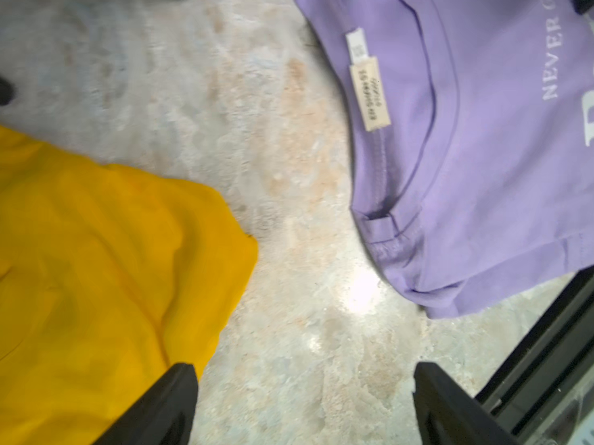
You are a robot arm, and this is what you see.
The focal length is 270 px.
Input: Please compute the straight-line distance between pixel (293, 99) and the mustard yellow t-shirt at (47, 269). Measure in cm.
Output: 19 cm
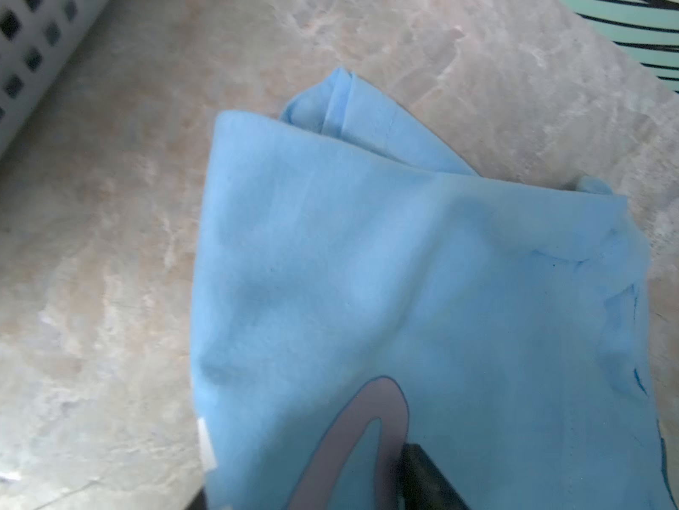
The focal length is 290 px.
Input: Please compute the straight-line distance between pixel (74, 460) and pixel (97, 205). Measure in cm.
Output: 9 cm
